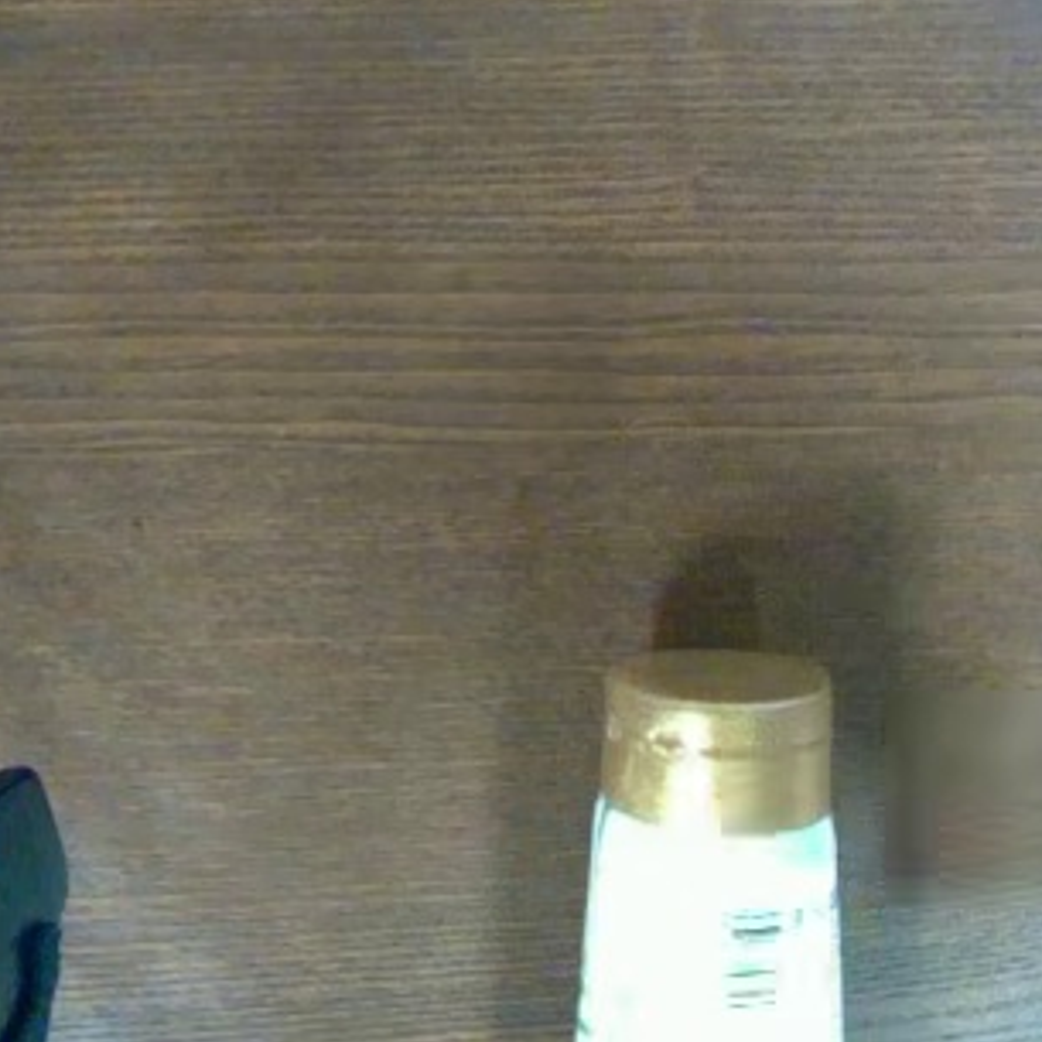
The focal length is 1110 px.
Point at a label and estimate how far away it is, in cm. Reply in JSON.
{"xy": [715, 907], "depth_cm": 21.4}
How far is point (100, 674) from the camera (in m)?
0.26
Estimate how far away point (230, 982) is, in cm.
25.6
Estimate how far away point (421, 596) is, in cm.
25.8
